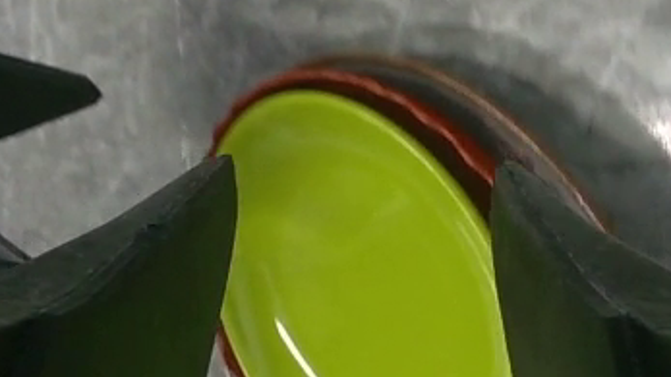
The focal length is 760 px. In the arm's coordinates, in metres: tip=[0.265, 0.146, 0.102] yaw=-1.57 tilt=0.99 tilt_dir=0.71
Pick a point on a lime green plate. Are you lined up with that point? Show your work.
Lime green plate: at (372, 319)
Where the gripper would land if lowered vertically: (600, 106)
Offset right in the picture ≈ -0.071 m
Offset up in the picture ≈ -0.083 m
Picture right, in the arm's axes = (cos(yaw), sin(yaw)) = (cos(-1.57), sin(-1.57)) = (0.001, -1.000)
Picture up, in the arm's axes = (-sin(yaw), cos(yaw)) = (1.000, 0.001)
Move = offset right × picture right + offset up × picture up = -0.071 × (0.001, -1.000) + (-0.083) × (1.000, 0.001) = (-0.083, 0.071) m
New position = tip + move = (0.265, 0.146) + (-0.083, 0.071) = (0.182, 0.217) m
Length of the move = √((-0.083)² + 0.071²) = 0.109 m
Lined up (within 0.02 m)? 0.109 ≥ 0.02, so no
